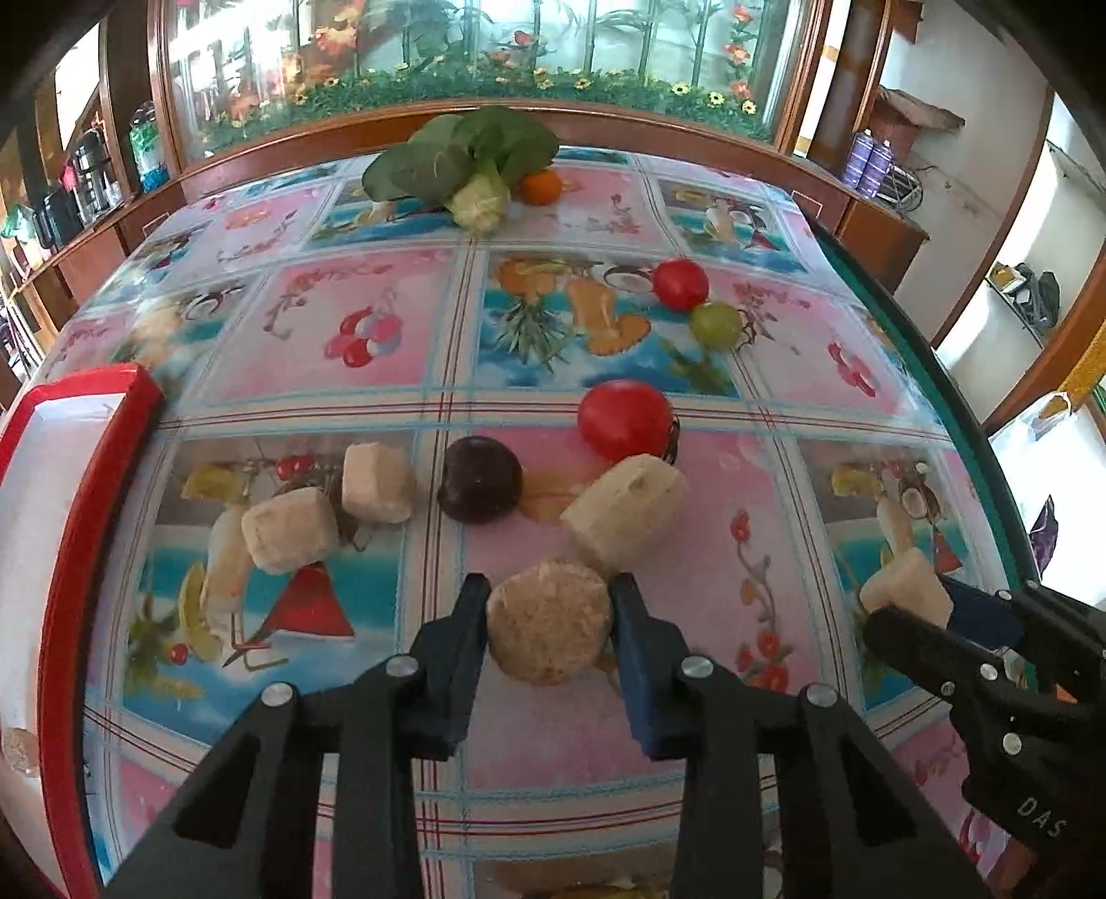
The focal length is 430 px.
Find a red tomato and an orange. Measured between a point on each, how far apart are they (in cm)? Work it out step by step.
Red tomato: pixel (625, 418), depth ~ 14.0 cm
Orange: pixel (541, 187), depth ~ 26.8 cm
Offset across the image ~ 20.1 cm
Depth offset = 26.8 - 14.0 = 12.8 cm
Straight-line distance = sqrt(offset across the image**2 + depth offset**2) = sqrt(20.1**2 + 12.8**2) = 23.8 cm
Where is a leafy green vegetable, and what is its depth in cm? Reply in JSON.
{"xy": [464, 164], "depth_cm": 21.6}
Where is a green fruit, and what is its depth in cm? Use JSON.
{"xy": [715, 322], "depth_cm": 18.8}
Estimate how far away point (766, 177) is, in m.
0.883
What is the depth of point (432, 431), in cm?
15.8
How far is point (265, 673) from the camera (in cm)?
10.4
